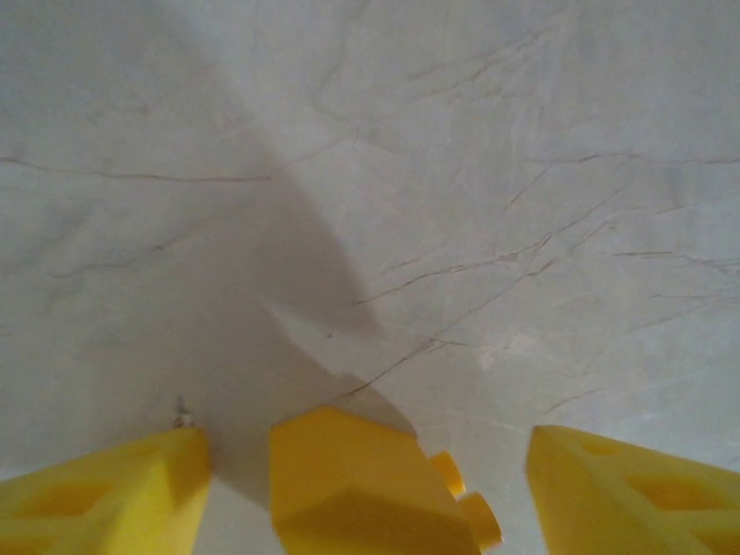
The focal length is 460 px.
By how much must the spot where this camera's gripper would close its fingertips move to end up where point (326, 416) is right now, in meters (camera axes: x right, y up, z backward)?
(-0.009, 0.006, -0.003)

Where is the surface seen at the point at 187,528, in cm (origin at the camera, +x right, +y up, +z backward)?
(-3.3, -4.6, -8.3)

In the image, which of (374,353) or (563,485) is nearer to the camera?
(563,485)

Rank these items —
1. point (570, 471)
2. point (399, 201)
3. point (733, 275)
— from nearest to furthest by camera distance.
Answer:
point (570, 471), point (399, 201), point (733, 275)

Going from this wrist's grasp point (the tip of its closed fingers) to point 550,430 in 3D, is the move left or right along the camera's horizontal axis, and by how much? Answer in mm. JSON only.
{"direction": "right", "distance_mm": 35}

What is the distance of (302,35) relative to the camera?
89mm

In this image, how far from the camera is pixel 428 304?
0.334 feet

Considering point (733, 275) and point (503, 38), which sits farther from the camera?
point (733, 275)

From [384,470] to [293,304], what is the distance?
0.037m

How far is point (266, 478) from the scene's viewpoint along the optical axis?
0.326 feet

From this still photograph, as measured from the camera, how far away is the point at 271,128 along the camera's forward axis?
90 mm

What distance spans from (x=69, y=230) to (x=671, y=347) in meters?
0.142

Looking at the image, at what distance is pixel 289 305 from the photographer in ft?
0.313

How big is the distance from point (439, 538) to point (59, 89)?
0.102 metres

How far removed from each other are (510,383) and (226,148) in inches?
3.26

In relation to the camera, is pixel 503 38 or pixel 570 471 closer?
pixel 570 471

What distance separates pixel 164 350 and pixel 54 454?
0.030 metres

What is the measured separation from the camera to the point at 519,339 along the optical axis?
0.353 feet

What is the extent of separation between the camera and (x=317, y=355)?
9.8 centimetres

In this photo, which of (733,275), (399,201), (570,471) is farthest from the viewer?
(733,275)

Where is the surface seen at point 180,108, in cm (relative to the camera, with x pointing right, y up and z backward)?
(-3.5, 3.3, -8.6)

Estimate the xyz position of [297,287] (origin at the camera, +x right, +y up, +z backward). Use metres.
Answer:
(-0.014, -0.002, -0.095)

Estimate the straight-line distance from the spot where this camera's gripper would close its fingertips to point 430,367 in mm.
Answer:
24

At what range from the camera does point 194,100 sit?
3.41 inches

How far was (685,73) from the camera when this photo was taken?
0.108 meters

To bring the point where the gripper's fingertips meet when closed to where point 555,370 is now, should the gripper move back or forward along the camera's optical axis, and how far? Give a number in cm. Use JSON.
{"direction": "forward", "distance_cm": 1.8}

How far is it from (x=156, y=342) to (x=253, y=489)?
3.9 cm
